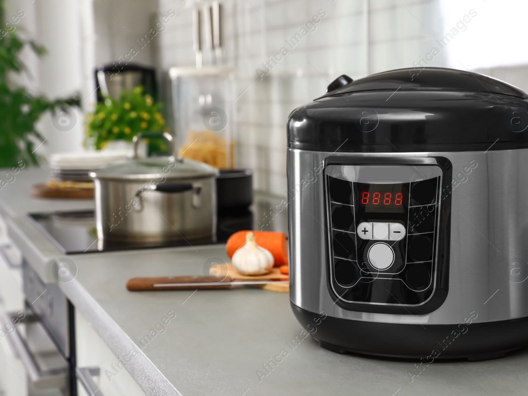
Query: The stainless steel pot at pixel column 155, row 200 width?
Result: 20.6cm
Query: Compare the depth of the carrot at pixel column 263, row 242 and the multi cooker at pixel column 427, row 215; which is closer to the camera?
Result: the multi cooker
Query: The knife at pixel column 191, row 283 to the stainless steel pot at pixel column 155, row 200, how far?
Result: 32.6cm
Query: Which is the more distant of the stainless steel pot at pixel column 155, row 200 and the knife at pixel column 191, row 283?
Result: the stainless steel pot
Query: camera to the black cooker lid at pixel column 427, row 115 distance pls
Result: 107.3cm
